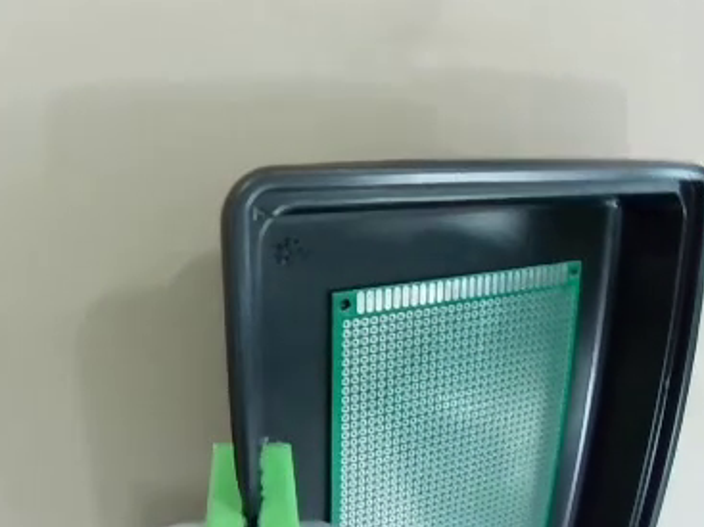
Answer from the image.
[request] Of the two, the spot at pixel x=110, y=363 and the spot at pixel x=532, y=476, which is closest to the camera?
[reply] The spot at pixel x=110, y=363.
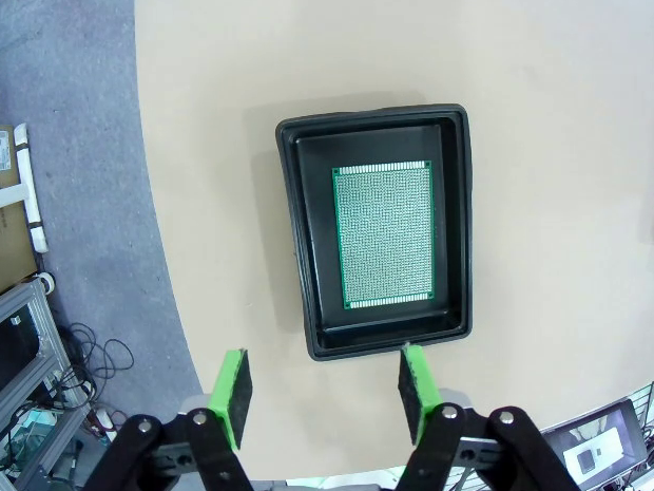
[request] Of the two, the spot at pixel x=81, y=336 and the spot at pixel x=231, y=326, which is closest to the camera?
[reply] The spot at pixel x=231, y=326.
